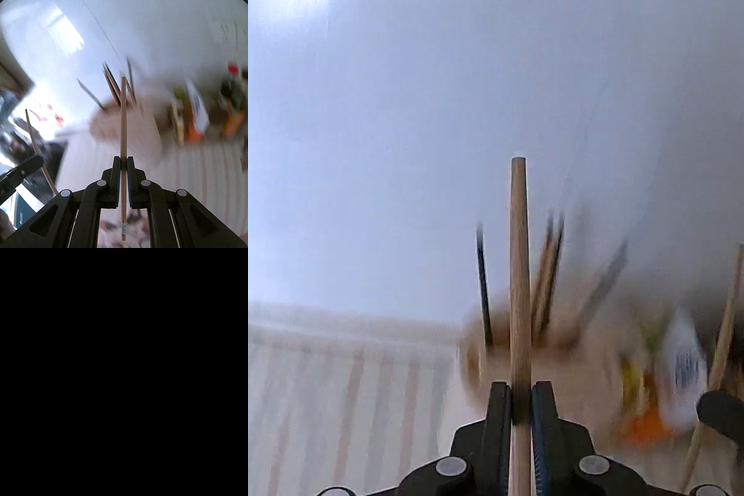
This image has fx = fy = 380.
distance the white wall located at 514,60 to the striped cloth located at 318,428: 44.6 cm.
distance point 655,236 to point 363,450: 40.9 cm.
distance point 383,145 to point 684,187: 25.8 cm.
